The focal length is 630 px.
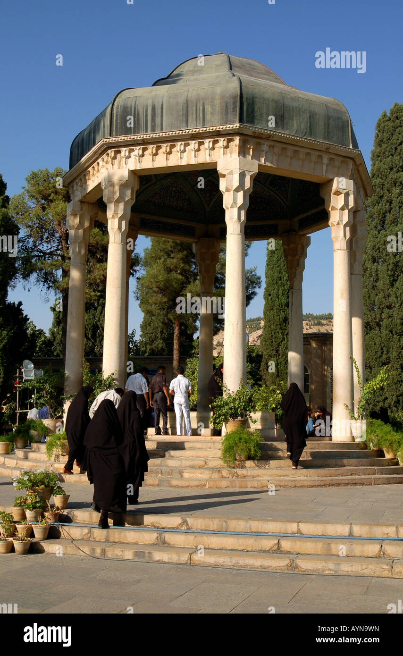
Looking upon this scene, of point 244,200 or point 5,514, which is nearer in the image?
point 5,514

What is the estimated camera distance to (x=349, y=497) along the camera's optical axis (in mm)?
9555

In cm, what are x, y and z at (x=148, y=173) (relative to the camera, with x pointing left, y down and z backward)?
(118, -345, -1407)

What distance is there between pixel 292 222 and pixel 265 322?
1299 centimetres

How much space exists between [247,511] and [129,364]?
10.6m

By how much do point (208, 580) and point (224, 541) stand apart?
117cm

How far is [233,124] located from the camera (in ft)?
42.2

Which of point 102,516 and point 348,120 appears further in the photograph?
point 348,120

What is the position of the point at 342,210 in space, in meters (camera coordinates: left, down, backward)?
(-3.21, -2.67, -14.34)

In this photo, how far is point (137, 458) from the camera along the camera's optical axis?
859 cm

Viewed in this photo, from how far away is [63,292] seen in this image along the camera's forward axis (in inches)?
1003

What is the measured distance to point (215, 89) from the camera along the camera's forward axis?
13164 mm

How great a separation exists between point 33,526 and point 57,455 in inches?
200

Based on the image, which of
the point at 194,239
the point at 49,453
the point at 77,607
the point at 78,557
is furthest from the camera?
the point at 194,239

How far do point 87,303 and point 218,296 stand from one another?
7651mm

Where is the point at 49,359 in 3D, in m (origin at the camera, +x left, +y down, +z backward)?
(7.63, 1.60, -31.64)

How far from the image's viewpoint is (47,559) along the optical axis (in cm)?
691

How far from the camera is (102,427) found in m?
8.00

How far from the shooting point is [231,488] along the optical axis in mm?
10555

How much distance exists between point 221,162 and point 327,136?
2.55 metres

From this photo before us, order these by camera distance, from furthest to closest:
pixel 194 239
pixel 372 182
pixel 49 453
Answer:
pixel 372 182, pixel 194 239, pixel 49 453

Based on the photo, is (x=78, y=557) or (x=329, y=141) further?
(x=329, y=141)
